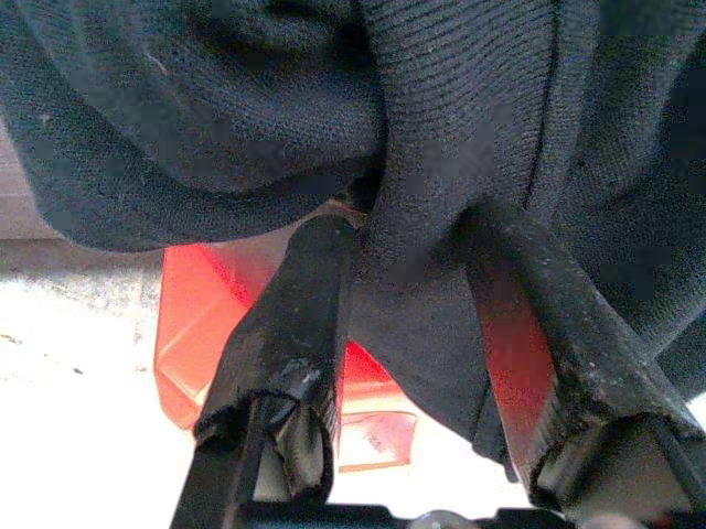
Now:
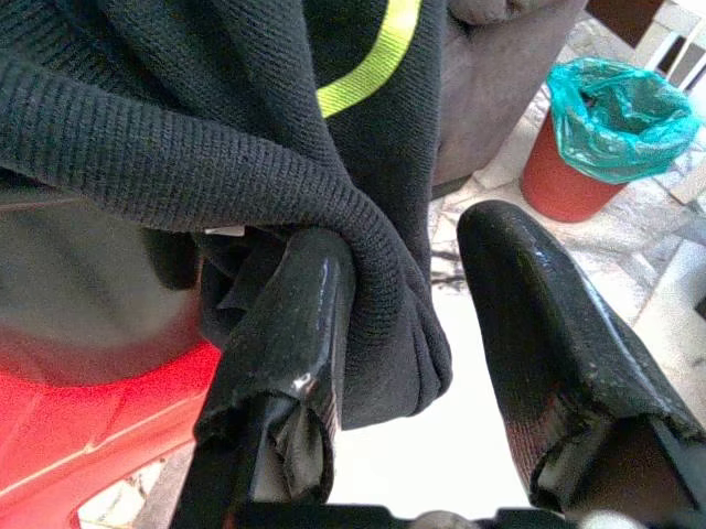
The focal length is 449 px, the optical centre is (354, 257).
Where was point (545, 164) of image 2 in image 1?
out of view
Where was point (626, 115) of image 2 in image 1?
out of view
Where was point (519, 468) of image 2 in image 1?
on the gripper
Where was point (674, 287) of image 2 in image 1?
out of view
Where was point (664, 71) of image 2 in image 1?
out of view
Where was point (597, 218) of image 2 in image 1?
out of view
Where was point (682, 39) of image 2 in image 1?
out of view
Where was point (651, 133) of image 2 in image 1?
out of view
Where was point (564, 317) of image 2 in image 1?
on the gripper
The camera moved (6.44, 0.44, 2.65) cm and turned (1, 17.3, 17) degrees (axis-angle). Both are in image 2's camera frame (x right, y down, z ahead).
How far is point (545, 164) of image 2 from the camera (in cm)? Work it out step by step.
In image 1: out of view, so can't triangulate
Depth ≈ 90.8 cm
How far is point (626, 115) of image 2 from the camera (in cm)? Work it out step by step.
In image 1: out of view, so can't triangulate
Depth ≈ 91.3 cm
